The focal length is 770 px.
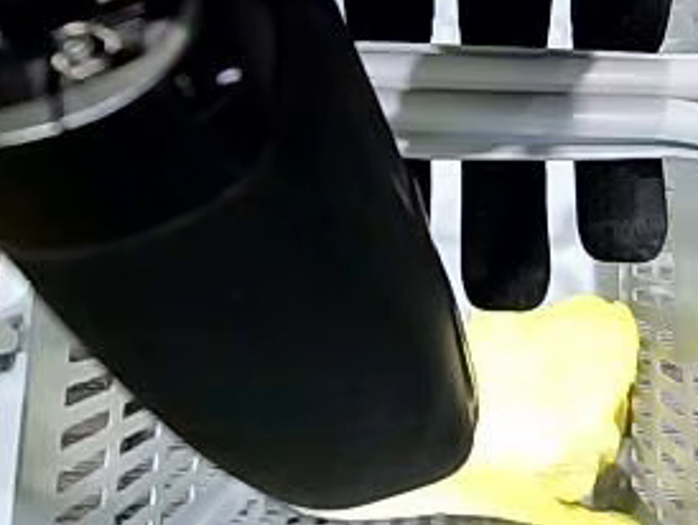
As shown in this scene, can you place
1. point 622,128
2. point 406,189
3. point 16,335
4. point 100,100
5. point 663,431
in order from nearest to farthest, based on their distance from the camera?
1. point 100,100
2. point 406,189
3. point 622,128
4. point 16,335
5. point 663,431

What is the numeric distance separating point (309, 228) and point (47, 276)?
22mm

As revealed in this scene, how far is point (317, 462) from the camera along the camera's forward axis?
0.095 m

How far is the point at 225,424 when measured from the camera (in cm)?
8.7

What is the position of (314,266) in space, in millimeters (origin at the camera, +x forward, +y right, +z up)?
(72, -3, 0)

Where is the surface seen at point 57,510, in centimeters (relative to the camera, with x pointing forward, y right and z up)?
(29.3, -9.8, -8.4)

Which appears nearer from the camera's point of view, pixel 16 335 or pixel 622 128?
pixel 622 128

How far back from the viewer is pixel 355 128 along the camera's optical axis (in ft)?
0.228

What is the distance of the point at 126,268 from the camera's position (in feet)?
0.216

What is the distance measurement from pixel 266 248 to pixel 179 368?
0.018 meters

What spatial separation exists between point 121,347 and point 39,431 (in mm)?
227

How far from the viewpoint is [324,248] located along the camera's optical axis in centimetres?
7.1

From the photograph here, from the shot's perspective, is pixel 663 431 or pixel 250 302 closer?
pixel 250 302

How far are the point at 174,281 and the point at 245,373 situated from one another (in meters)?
0.016

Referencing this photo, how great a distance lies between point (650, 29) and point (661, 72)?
1.2 cm

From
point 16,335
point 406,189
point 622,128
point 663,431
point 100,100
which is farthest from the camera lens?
point 663,431

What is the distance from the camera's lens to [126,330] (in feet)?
0.240

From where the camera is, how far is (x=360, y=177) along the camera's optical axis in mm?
71

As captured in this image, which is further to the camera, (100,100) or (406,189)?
(406,189)

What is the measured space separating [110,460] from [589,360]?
238 mm

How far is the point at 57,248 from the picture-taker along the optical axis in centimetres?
6.5

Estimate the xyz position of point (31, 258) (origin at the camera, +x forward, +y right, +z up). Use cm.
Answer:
(6.7, -2.6, 0.1)

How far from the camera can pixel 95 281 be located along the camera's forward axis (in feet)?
0.222
